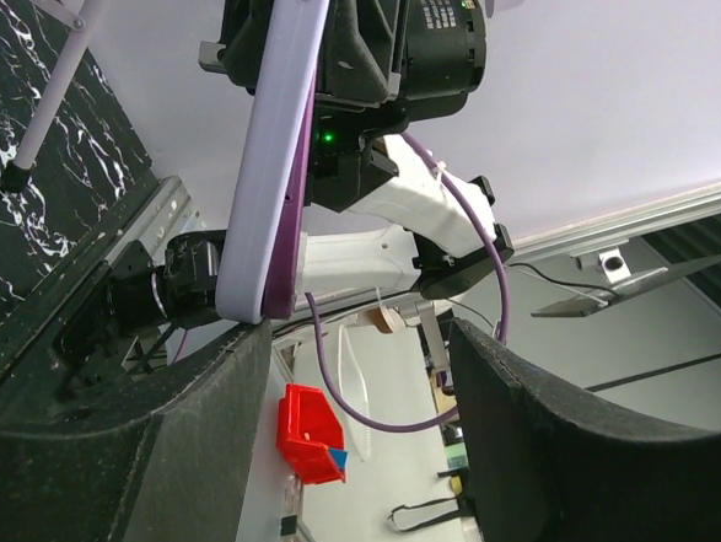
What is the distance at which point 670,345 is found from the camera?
115.68 inches

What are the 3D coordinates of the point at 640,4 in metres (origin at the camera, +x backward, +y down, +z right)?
(-0.619, -0.350, 0.368)

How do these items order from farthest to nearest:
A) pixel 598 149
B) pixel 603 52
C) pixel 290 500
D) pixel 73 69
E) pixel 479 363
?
pixel 290 500 > pixel 598 149 > pixel 603 52 > pixel 73 69 > pixel 479 363

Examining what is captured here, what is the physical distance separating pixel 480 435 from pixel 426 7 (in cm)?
23.8

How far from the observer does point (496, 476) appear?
9.8cm

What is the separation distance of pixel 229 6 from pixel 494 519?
190mm

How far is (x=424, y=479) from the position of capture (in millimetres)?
2319

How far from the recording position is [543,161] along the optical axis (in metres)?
0.75

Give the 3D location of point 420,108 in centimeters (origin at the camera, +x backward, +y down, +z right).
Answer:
(-30.8, -10.4, 3.9)

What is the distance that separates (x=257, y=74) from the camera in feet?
0.56

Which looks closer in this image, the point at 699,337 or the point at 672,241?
the point at 699,337

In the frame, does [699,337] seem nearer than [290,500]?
No

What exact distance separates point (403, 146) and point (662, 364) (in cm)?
312.1

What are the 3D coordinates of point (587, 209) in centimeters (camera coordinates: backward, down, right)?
(-80.2, -10.3, 38.3)

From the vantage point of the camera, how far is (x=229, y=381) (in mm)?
103

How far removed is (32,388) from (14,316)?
0.06 metres

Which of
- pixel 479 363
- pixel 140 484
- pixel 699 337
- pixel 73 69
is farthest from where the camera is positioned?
pixel 699 337

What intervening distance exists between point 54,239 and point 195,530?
0.46 metres

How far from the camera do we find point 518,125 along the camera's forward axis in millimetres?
715

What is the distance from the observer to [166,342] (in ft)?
1.93

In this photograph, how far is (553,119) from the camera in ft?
2.33

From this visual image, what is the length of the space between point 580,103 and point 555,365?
2.63 m

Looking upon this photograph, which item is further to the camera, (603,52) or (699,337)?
(699,337)
